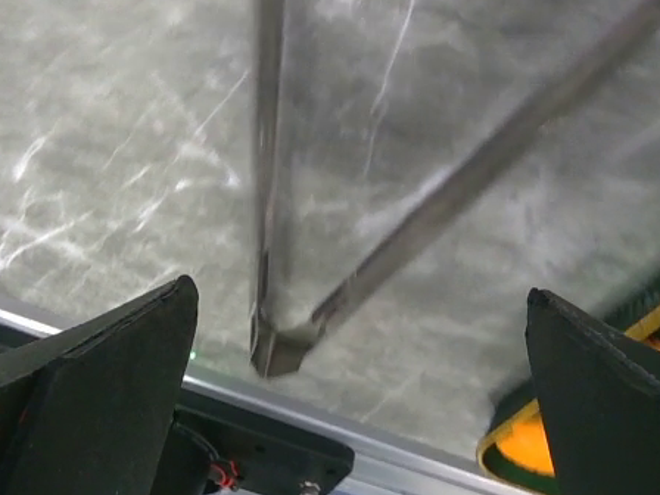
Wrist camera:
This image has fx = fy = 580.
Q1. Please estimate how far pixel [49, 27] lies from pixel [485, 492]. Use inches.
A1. Straight line: 12.0 in.

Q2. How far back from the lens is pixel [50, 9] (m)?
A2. That's 0.169 m.

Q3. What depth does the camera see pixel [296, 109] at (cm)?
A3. Pixel [296, 109] sits about 17.6 cm away.

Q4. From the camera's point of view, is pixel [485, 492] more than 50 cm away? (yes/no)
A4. no

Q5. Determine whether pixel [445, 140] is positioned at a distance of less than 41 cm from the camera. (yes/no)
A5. yes

